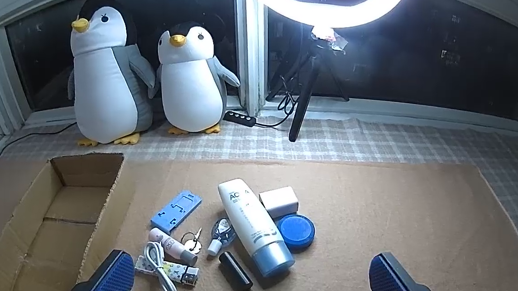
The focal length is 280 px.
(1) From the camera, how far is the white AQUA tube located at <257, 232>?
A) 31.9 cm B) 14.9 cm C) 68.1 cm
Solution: A
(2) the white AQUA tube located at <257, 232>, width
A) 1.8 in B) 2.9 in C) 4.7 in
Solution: A
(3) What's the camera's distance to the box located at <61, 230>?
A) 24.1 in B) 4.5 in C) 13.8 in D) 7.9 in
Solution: C
